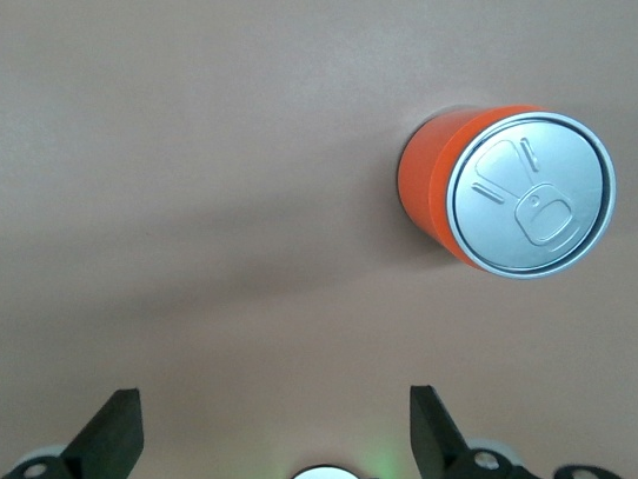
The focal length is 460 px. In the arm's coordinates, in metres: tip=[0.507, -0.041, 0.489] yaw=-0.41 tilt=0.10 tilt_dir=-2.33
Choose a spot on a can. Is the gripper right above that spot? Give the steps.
Can: pixel (511, 185)
Where the gripper would land: (306, 199)
Offset right in the picture ≈ 0.200 m
Offset up in the picture ≈ 0.040 m
Picture right, in the arm's axes = (cos(yaw), sin(yaw)) = (cos(-0.41), sin(-0.41)) = (0.917, -0.399)
Picture up, in the arm's axes = (-sin(yaw), cos(yaw)) = (0.399, 0.917)
Move = offset right · picture right + offset up · picture up = 0.200 · (0.917, -0.399) + 0.040 · (0.399, 0.917) = (0.199, -0.043) m
Goal = tip + move = (0.507, -0.041) + (0.199, -0.043) = (0.706, -0.084) m
Distance to move = √(0.199² + (-0.043)²) = 0.204 m
Lined up (within 0.02 m)? 0.204 ≥ 0.02, so no
